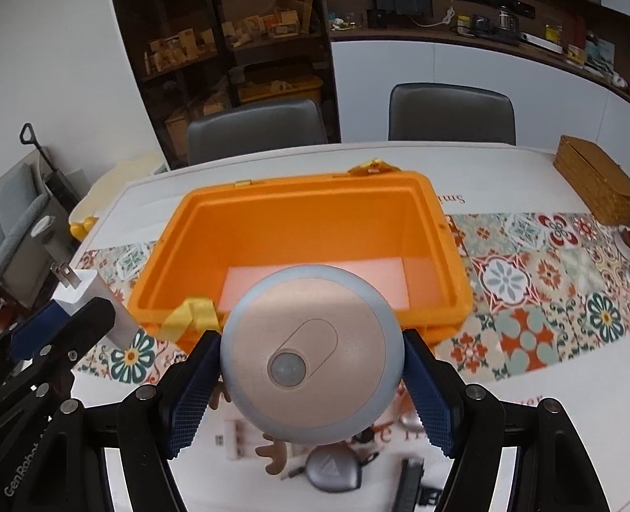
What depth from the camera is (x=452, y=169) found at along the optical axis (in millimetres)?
564

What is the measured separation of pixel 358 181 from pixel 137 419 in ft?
1.00

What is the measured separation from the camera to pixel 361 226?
356 mm

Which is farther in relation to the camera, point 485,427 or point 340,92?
point 340,92

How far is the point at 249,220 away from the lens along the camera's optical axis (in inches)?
14.06

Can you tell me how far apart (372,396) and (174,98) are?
5.048 feet

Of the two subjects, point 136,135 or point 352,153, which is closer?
point 352,153

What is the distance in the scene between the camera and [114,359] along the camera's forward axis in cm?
34.4

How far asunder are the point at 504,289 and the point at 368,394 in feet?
1.20

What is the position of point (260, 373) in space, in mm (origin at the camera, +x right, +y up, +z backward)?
(-18, -39, -90)

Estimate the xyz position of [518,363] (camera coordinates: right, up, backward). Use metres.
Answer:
(0.252, -0.132, -0.276)

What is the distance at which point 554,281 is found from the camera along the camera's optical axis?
0.34m

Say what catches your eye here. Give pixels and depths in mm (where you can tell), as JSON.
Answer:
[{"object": "black clip", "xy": [409, 490], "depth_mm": 190}, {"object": "table", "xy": [504, 482]}, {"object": "round night light", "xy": [311, 356], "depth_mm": 90}, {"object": "grey disc", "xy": [333, 473], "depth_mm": 212}]

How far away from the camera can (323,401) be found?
0.281 feet

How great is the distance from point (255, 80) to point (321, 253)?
50.42 inches

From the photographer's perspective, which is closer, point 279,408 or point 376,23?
point 279,408

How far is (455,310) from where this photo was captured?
188 mm

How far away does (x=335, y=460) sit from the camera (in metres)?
0.22
